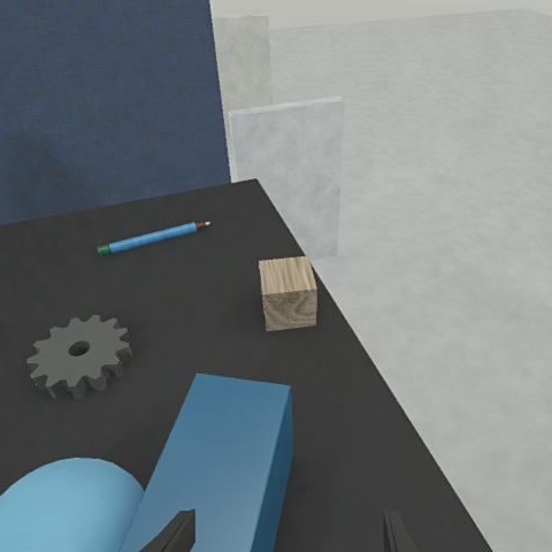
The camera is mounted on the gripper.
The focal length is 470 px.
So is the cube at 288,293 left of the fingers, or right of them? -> Left.
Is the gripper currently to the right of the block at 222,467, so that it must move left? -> Yes.
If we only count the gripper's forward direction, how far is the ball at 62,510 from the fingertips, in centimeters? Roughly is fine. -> Approx. 6 centimeters.
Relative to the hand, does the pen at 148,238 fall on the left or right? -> Left.
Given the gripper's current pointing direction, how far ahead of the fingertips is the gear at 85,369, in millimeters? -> Approx. 168 millimeters.
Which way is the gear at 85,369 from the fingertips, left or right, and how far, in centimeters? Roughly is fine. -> 14 centimeters left.
